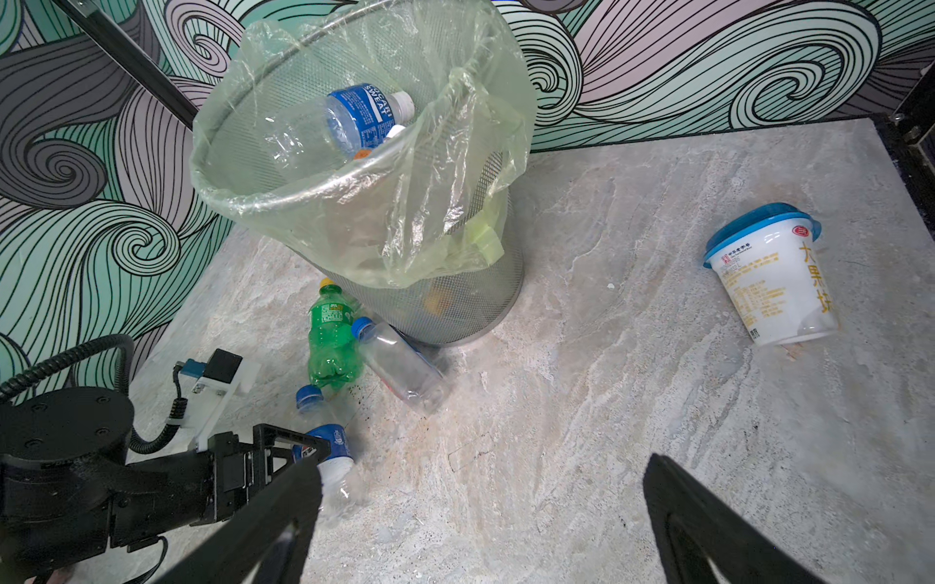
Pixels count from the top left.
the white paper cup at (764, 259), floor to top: 9.5 cm
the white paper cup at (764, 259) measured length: 12.1 cm
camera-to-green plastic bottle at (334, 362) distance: 42.1 cm
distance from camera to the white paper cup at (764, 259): 31.1 cm
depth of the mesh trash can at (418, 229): 22.1 cm
